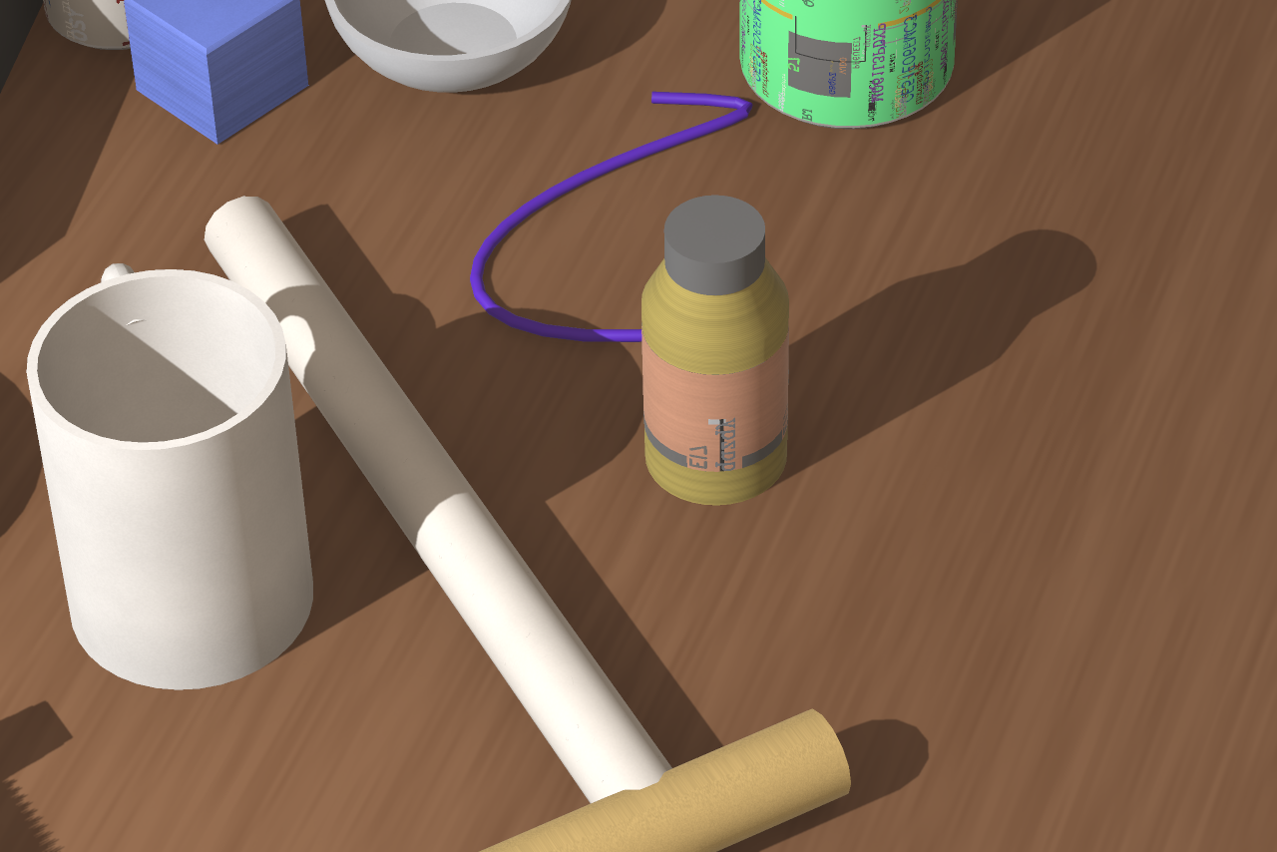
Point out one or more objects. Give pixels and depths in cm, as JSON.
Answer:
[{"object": "mug", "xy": [177, 515], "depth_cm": 111.4}]

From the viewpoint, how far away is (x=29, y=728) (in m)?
1.157

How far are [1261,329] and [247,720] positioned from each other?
1.163 ft

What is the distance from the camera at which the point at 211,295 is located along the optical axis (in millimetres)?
1146

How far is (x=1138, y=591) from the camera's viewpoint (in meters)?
1.187

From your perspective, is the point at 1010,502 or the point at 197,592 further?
the point at 1010,502

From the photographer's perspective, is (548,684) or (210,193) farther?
(210,193)

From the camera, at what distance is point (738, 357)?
1.172 metres

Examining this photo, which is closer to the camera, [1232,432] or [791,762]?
[791,762]

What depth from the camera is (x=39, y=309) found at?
4.210 ft

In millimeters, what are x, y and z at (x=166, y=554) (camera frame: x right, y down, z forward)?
(-135, 37, 1124)

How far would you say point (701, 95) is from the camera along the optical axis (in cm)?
134.7

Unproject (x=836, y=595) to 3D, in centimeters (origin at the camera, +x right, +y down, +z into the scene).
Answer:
(6.0, 5.1, 118.8)

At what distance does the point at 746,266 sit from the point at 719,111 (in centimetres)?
19.8

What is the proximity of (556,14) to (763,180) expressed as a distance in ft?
0.300

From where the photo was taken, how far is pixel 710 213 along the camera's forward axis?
116.8 centimetres

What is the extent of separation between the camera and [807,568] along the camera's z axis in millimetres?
1196

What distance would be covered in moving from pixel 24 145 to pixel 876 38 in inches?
11.53
